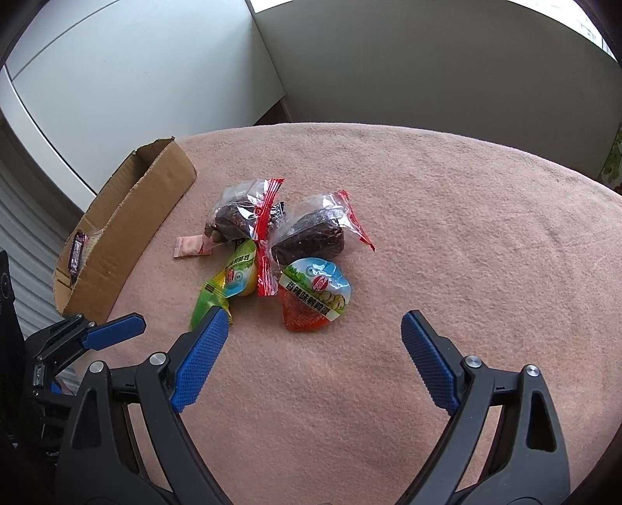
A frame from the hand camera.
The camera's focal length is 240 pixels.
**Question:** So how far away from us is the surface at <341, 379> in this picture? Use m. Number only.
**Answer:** 0.116

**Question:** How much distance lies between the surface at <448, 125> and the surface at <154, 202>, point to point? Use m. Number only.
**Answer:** 0.692

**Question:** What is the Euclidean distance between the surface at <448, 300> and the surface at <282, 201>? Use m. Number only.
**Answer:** 0.146

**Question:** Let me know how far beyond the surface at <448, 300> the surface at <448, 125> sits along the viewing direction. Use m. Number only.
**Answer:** 0.402

